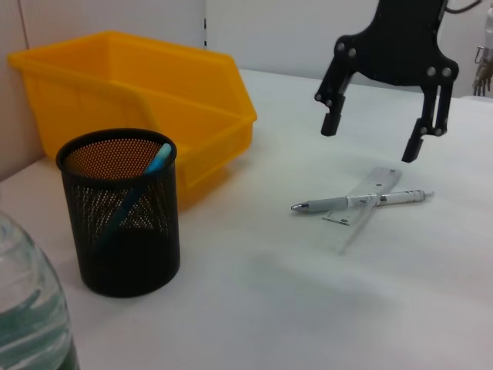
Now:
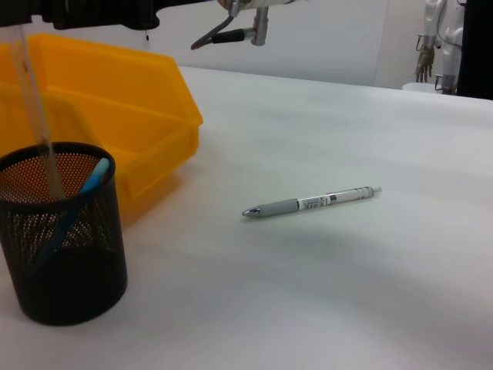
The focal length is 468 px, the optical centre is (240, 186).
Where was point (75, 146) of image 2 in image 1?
[140, 132]
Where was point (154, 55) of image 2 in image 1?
[214, 53]
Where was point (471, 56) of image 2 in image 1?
out of view
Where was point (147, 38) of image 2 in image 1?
[205, 43]
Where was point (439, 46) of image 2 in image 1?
out of view
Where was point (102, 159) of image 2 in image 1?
[165, 144]
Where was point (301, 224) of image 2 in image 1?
[349, 222]
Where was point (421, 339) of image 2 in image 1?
[468, 339]
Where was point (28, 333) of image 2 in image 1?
[88, 302]
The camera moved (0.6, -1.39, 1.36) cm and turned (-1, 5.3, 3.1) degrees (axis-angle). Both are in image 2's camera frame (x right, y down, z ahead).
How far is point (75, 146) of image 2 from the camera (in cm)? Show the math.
In image 1: (140, 132)
Lens distortion: small
With the camera's turn undone = (140, 132) rotated by (1, -5.3, -3.1) degrees = (90, 129)
Disparity in y = 129 - 146 = -17 px
Pixels from centre = 129 - 186 = -57 px
Depth = (focal length * move down - pixels from centre * move ahead) / disparity = (468 * (-1.39) - (-57) * 1.36) / (-17) = (-650.52 - (-77.52)) / (-17) = -573 / (-17) = 33.7 cm
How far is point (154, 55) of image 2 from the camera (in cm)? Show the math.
In image 1: (214, 53)
Lens distortion: small
With the camera's turn undone = (214, 53) rotated by (1, -5.3, -3.1) degrees = (162, 46)
Disparity in y = 46 - 55 = -9 px, too small to triangulate
Estimated depth ≈ 48.1 cm
